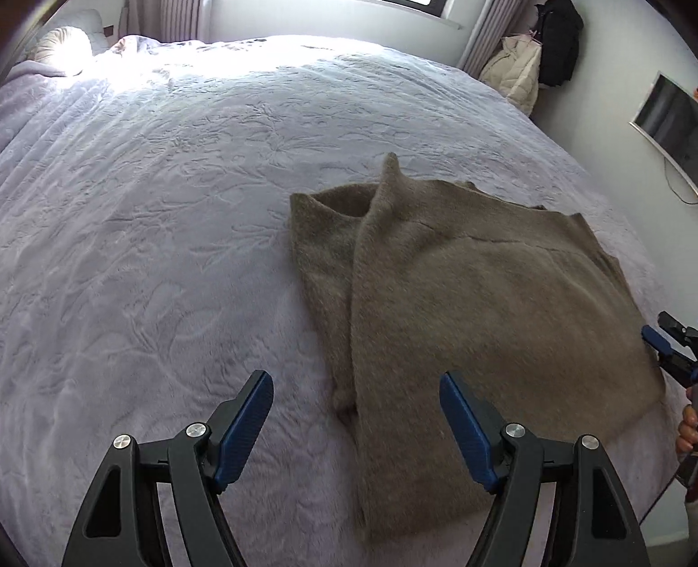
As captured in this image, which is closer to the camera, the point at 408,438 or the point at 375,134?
the point at 408,438

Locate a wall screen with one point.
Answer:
(677, 123)

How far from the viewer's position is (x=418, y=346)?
14.3 cm

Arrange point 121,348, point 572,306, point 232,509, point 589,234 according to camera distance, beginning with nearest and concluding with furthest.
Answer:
point 232,509 → point 121,348 → point 572,306 → point 589,234

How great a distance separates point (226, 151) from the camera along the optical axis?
0.250 meters

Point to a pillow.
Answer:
(66,49)

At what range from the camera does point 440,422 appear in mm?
118

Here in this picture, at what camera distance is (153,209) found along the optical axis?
19.1 centimetres

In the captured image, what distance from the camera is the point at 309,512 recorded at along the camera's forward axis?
0.097 m

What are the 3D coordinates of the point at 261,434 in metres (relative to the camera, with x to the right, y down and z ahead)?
(-0.044, 0.073, 0.117)

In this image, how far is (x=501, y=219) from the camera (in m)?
0.250

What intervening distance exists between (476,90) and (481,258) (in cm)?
93.8

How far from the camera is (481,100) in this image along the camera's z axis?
2.149 ft

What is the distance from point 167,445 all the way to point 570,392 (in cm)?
23.9

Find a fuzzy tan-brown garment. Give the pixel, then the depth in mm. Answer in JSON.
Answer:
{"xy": [479, 317], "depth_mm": 160}

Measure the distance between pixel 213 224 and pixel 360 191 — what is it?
12.0 centimetres

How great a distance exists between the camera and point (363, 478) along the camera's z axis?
0.327ft

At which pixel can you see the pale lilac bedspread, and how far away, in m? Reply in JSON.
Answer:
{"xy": [164, 226], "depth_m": 0.182}

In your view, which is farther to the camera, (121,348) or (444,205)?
(444,205)

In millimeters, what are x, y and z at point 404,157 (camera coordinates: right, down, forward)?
(63, -146, 295)

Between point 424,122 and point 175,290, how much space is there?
15.87 inches
